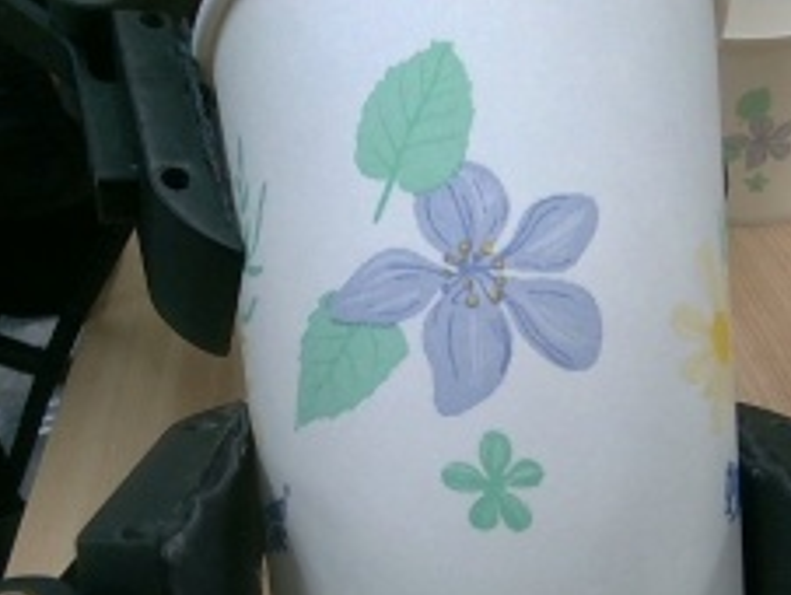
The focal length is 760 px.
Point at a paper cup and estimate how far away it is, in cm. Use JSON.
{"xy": [474, 145], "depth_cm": 7.1}
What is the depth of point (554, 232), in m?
0.071
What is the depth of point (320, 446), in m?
0.077
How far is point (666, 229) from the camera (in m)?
0.074
